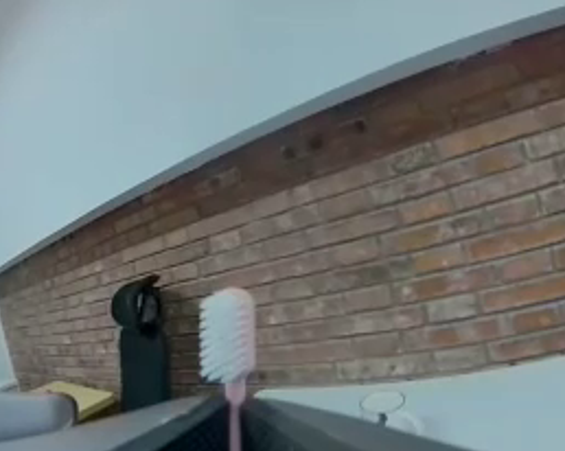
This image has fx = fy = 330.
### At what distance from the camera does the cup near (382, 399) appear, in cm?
52.1 centimeters

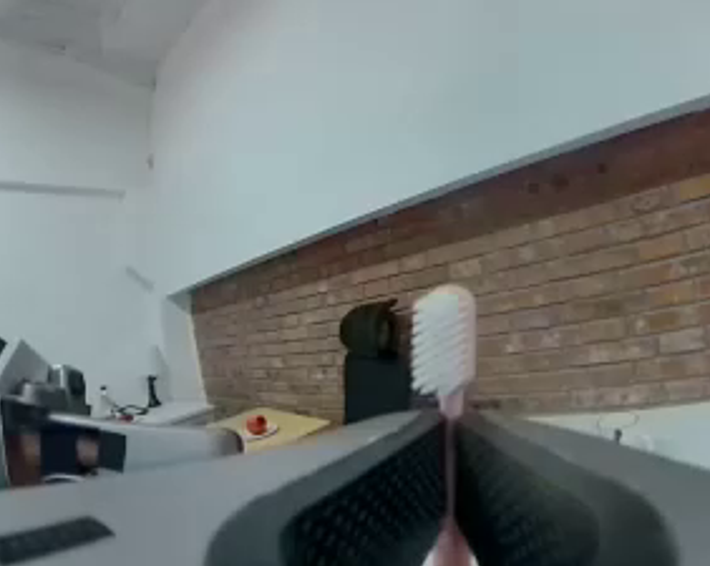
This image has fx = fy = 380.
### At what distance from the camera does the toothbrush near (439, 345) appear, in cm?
10.3 centimeters

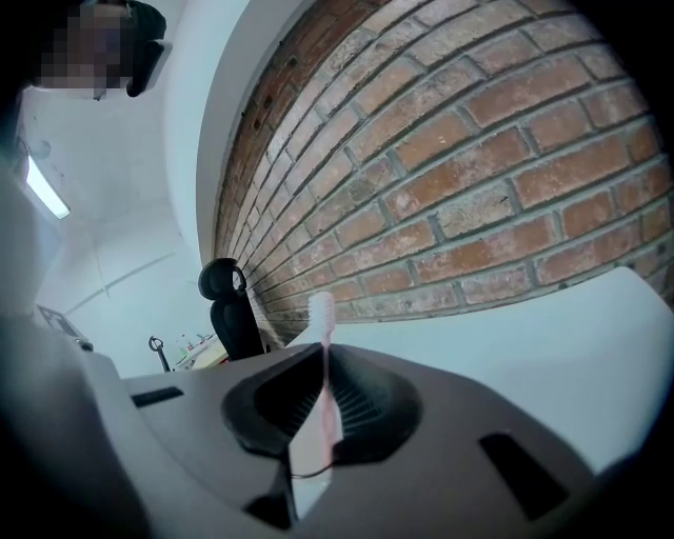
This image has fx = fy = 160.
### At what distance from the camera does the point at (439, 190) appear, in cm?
18.8 centimeters

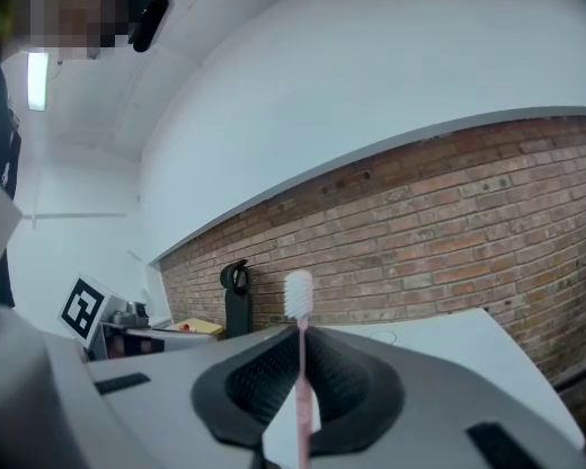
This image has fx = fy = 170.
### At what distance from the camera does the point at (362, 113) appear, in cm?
51.1 centimeters

